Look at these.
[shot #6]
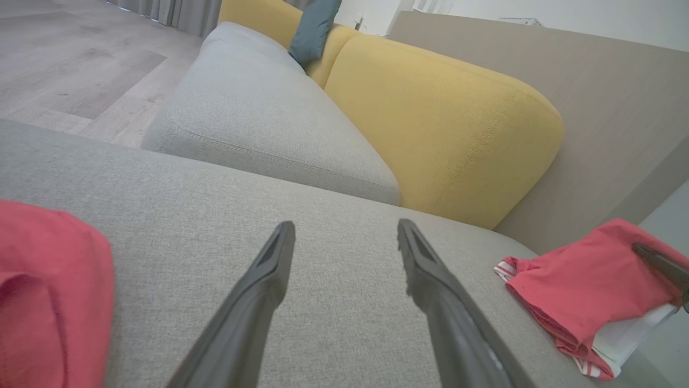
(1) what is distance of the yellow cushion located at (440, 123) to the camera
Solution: 66.8 centimetres
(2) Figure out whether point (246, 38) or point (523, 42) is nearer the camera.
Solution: Point (523, 42)
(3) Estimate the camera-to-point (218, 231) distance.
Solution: 22.3 centimetres
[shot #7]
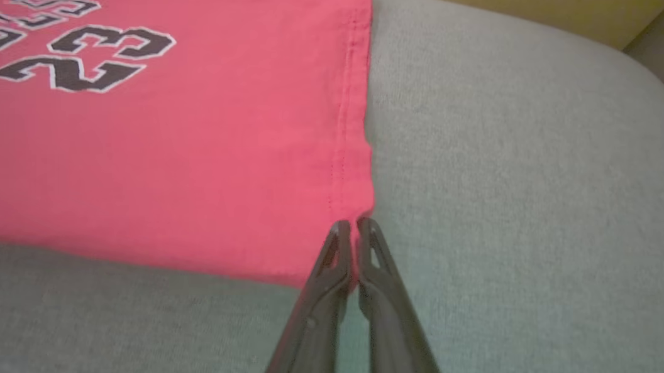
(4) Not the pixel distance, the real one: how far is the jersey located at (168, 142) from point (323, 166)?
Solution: 9.1 centimetres
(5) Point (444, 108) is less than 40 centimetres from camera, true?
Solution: Yep
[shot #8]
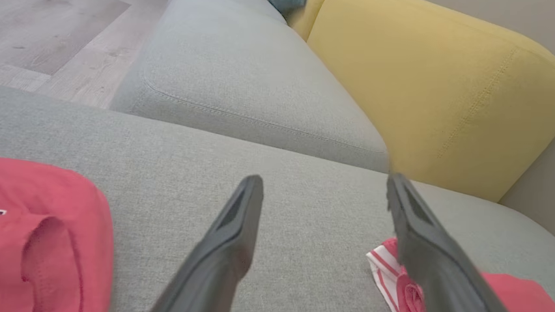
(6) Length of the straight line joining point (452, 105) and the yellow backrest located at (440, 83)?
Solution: 7.0 centimetres
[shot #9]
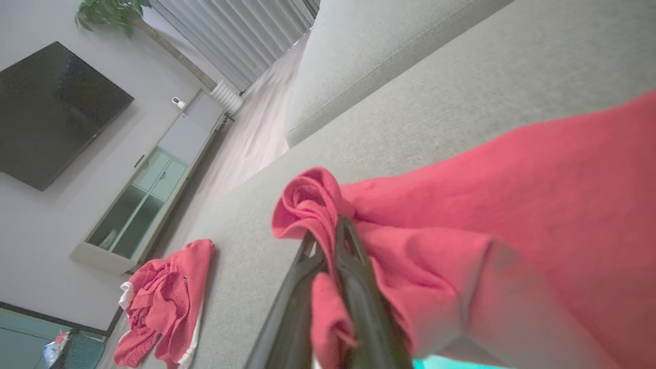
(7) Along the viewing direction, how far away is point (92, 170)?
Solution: 201.2 centimetres
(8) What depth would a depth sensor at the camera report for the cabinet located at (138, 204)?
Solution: 195.7 centimetres
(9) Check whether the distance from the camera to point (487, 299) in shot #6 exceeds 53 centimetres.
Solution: Nope
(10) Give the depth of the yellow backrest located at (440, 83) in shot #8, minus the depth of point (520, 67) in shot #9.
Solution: 49.3 centimetres
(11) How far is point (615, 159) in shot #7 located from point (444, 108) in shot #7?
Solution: 14.6 centimetres
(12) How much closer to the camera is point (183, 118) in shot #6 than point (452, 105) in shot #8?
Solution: 17.2 centimetres
